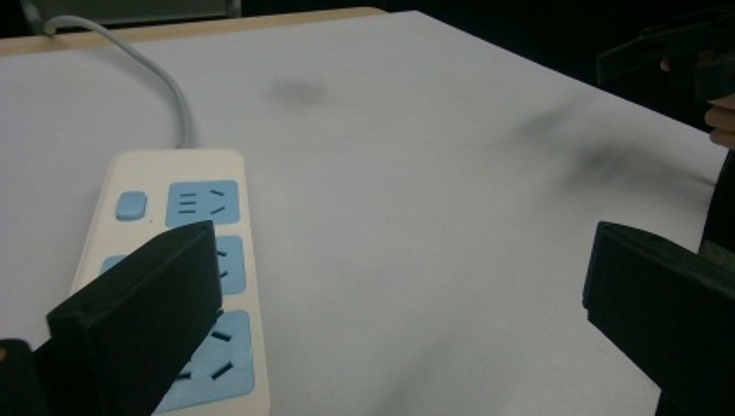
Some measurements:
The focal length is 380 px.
How far is the strip near column 255, row 300 from me, looking through this camera?
a. 77 centimetres
b. 46 centimetres
c. 27 centimetres
d. 16 centimetres
Answer: d
What is the distance between the surface at column 321, row 252 and the surface at column 97, row 375, measured point to point?
a. 32 centimetres
b. 17 centimetres
Answer: b
which is deeper the surface at column 97, row 375 or the surface at column 321, row 252
a. the surface at column 321, row 252
b. the surface at column 97, row 375
Answer: a
What's the depth of the surface at column 460, row 110 in this frame?
a. 39 centimetres
b. 68 centimetres
Answer: a
the depth at the surface at column 198, row 281?
a. 12 centimetres
b. 8 centimetres
Answer: b
camera to the surface at column 628, row 87 distance pls
a. 188 centimetres
b. 102 centimetres
c. 55 centimetres
Answer: c
How far from the camera would you say the surface at column 2, row 162 is?
a. 38 centimetres
b. 23 centimetres
Answer: b
